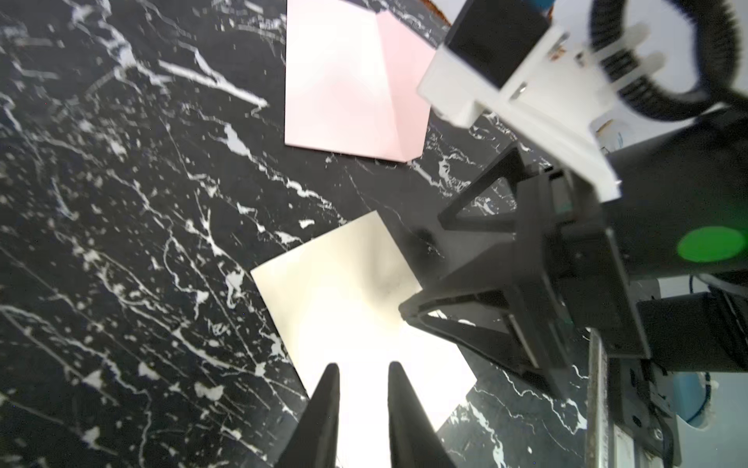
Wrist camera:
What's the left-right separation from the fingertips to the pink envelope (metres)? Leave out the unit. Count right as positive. -0.010
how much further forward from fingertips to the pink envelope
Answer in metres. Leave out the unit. 0.270
